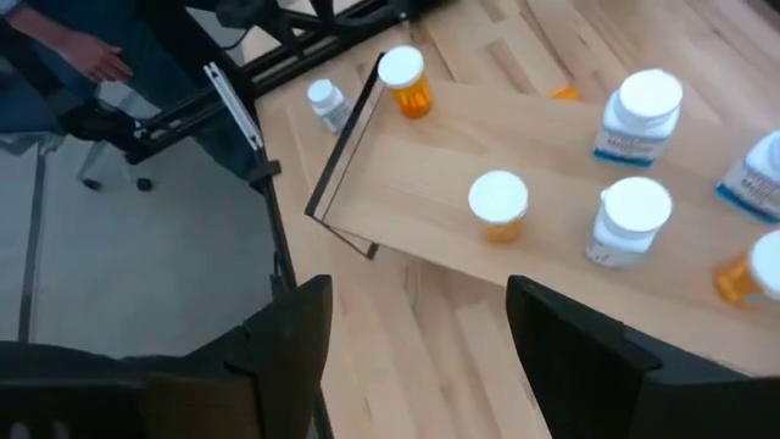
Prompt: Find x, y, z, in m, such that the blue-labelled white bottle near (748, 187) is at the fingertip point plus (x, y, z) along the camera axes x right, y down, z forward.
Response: [0.252, -0.043, 0.175]

